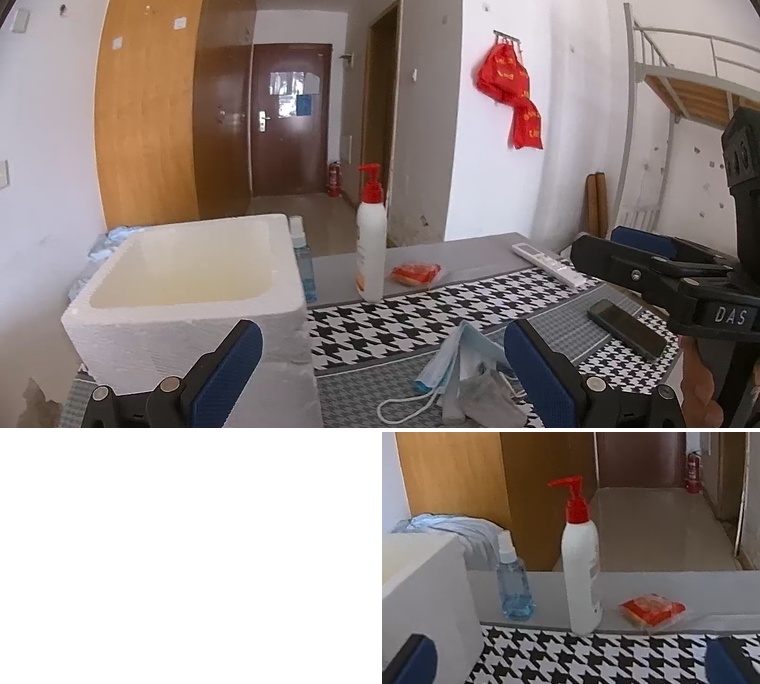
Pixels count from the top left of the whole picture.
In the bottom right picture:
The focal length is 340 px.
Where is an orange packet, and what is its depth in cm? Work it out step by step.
Location: (653, 608)
Endpoints: (621, 611), (684, 611)
Apparent size = 684 - 621 = 63 px
Real size ≈ 8.6 cm
Depth = focal length · real size / apparent size = 340 · 8.6 / 63 = 46.4 cm
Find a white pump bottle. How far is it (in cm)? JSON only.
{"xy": [581, 564], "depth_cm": 39.4}
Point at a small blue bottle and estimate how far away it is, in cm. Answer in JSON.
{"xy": [515, 581], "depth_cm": 46.3}
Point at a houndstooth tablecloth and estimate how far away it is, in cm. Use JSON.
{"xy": [625, 664], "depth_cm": 37.5}
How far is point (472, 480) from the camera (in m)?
1.523
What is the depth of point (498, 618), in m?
0.485
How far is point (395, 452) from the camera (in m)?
1.524
